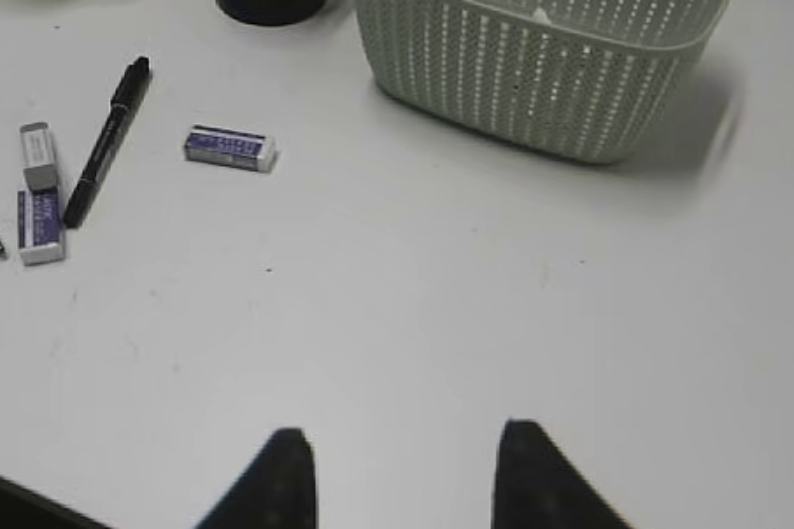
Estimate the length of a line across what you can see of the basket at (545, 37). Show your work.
Real size ~ 19.0 cm
Opposite edges: (363, 44), (705, 44)
Size in the image = 705 - 363 = 342 px
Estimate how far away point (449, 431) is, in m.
0.385
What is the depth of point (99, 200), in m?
0.466
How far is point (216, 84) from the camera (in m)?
0.531
